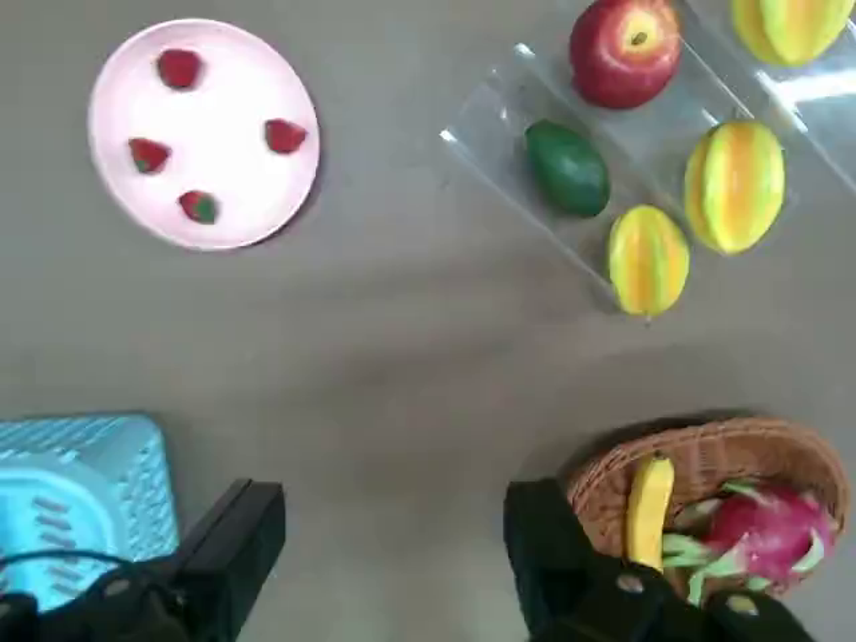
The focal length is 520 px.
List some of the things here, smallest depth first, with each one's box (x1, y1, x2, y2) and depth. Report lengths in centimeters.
red apple: [570, 0, 681, 110], 35.6 cm
blue plastic basket: [0, 416, 178, 610], 39.4 cm
yellow star fruit: [685, 120, 785, 254], 39.8 cm
green avocado: [526, 120, 610, 217], 44.6 cm
red strawberry: [156, 48, 203, 90], 45.2 cm
yellow star fruit: [609, 205, 689, 317], 46.5 cm
red strawberry: [128, 138, 171, 174], 46.9 cm
red strawberry: [265, 119, 308, 154], 47.2 cm
pink plate: [88, 19, 320, 250], 47.9 cm
red strawberry: [178, 190, 218, 225], 48.6 cm
clear plastic tray: [441, 0, 753, 293], 52.7 cm
clear plastic tray: [685, 0, 856, 193], 53.0 cm
pink dragon fruit: [663, 480, 837, 605], 54.9 cm
yellow banana: [626, 455, 674, 572], 56.2 cm
brown wicker basket: [567, 417, 851, 556], 60.8 cm

